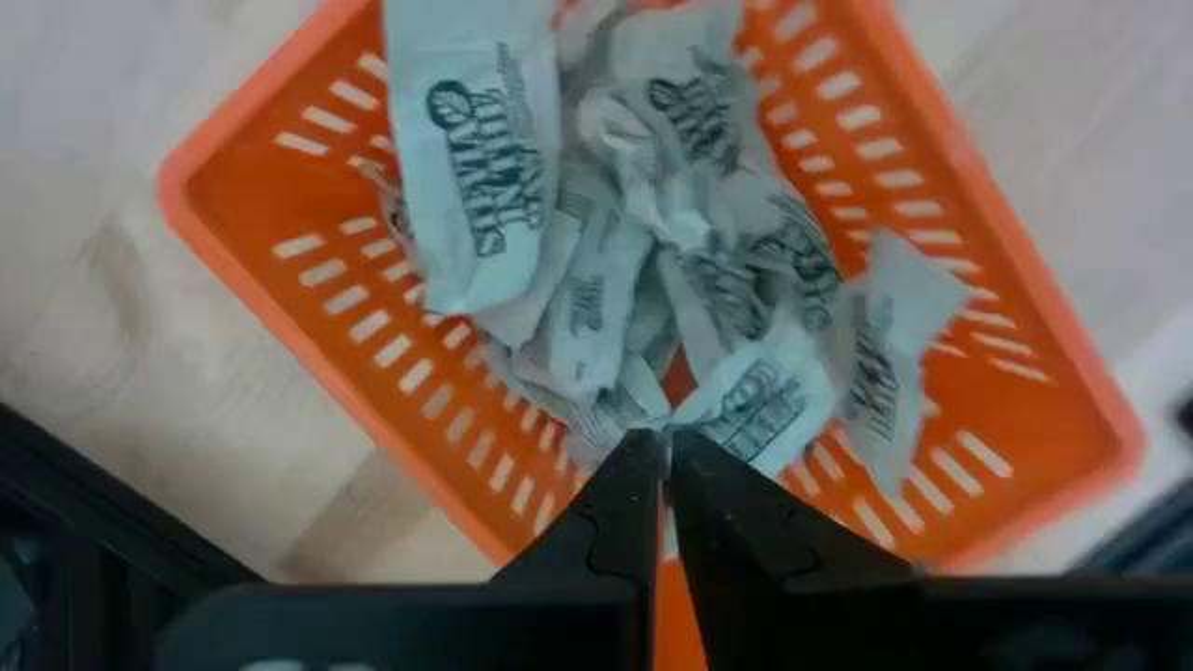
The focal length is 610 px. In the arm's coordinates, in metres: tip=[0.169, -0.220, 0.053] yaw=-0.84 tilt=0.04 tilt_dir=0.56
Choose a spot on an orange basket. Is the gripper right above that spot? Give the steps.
Orange basket: pixel (1033, 437)
Going straight down, the gripper lands at: (645, 383)
Offset right in the picture ≈ 0.076 m
Offset up in the picture ≈ -0.002 m
Picture right, in the arm's axes = (cos(yaw), sin(yaw)) = (cos(-0.84), sin(-0.84)) = (0.667, -0.745)
Picture up, in the arm's axes = (-sin(yaw), cos(yaw)) = (0.745, 0.667)
Move = offset right × picture right + offset up × picture up = 0.076 × (0.667, -0.745) + (-0.002) × (0.745, 0.667) = (0.049, -0.058) m
New position = tip + move = (0.169, -0.220) + (0.049, -0.058) = (0.218, -0.278) m
Distance to move = √(0.049² + (-0.058)²) = 0.076 m
Lined up (within 0.02 m)? 0.076 ≥ 0.02, so no
